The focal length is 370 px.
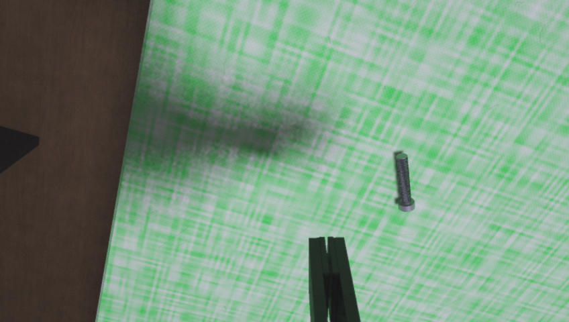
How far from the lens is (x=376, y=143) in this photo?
201 millimetres

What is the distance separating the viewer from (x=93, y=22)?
102.2cm

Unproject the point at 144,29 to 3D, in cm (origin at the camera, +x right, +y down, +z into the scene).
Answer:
(-38.5, -36.1, 103.2)

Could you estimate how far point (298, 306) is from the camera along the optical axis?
0.258 m

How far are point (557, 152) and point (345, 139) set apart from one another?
117 mm

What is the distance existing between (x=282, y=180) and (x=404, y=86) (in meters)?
0.082

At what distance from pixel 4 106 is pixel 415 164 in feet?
4.301

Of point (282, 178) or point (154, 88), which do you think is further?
point (282, 178)

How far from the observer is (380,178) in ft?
0.695

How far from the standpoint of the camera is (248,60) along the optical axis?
7.11 inches

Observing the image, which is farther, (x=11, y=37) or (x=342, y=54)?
(x=11, y=37)

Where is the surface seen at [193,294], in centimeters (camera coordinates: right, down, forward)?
(-6.1, 9.0, 25.2)

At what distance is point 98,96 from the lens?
1117 mm

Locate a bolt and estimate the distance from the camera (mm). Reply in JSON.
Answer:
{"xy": [404, 184], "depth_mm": 206}

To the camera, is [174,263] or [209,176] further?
[174,263]

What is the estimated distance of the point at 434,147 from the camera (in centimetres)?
20.3

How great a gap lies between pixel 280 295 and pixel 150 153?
0.420ft

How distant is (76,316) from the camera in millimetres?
1548
